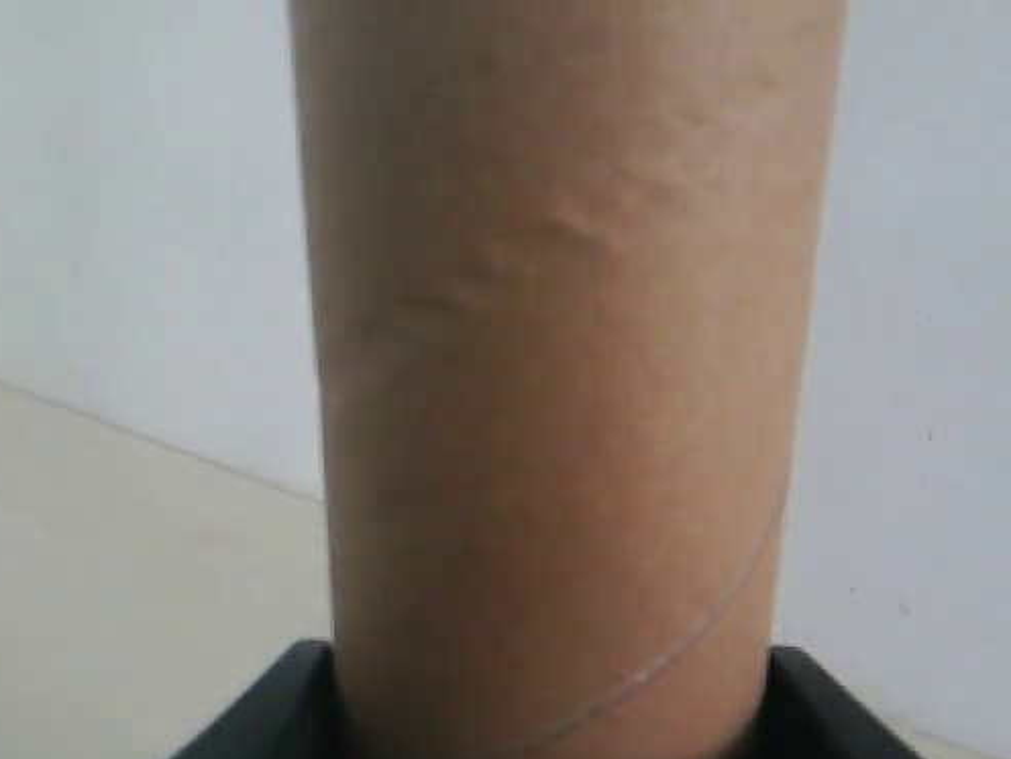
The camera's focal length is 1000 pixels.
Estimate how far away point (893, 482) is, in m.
0.36
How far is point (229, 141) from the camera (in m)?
0.52
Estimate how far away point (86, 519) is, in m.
0.53
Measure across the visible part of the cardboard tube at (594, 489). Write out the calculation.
Real size ≈ 4.6 cm
Opposite edges: (329, 489), (783, 489)
Size in the image = 783 - 329 = 454 px
